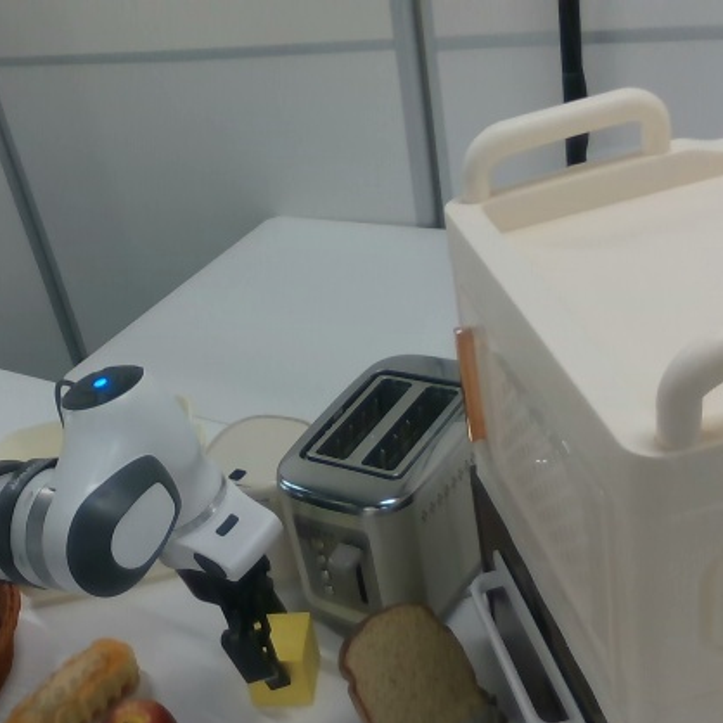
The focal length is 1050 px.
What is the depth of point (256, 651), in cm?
90.8
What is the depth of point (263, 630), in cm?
94.1
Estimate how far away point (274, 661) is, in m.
0.941
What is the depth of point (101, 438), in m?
0.787
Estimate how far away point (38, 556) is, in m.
0.780
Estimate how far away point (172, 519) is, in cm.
80.7
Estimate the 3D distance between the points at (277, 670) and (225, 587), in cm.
10.9
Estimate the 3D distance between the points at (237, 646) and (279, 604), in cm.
13.5
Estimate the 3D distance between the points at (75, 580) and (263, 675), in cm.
23.8
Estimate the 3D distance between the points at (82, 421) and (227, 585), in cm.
21.3
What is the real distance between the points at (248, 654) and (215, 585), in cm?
6.8
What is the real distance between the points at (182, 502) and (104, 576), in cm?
10.2
